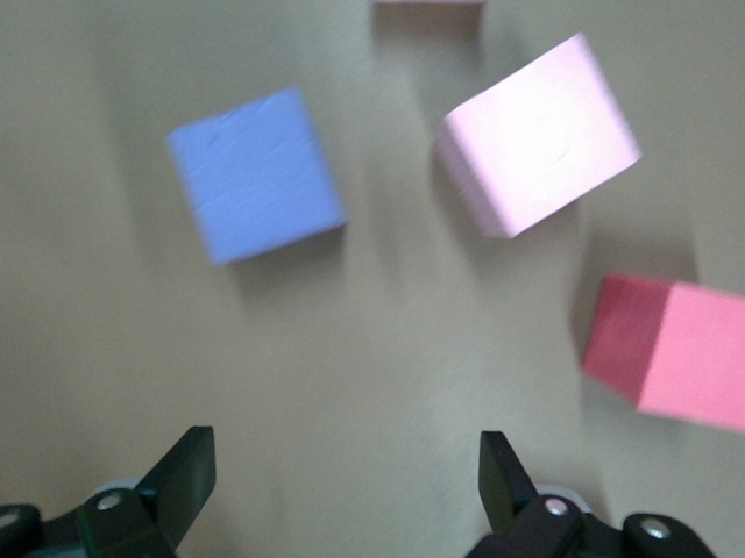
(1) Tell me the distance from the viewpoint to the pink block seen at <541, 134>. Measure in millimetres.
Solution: 191 millimetres
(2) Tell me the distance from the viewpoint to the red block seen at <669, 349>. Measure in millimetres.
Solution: 201 millimetres
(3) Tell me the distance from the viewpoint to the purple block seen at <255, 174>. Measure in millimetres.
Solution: 194 millimetres
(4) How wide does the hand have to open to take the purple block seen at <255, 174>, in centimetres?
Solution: 6.1 centimetres
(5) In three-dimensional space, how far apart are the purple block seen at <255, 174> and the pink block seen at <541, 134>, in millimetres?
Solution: 124 millimetres
